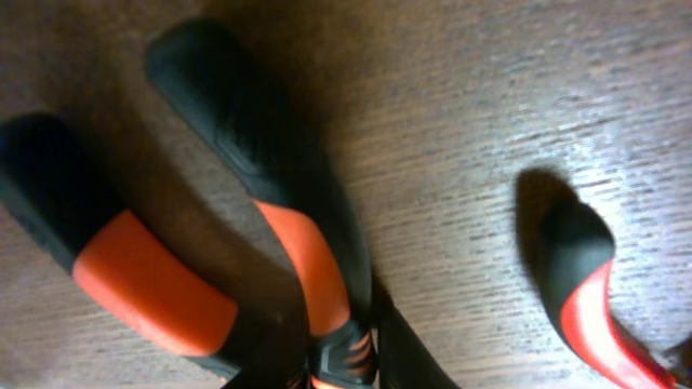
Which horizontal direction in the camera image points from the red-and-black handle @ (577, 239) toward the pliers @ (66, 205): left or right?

left

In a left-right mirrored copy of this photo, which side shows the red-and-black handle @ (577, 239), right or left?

left

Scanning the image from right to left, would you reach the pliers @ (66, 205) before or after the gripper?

after

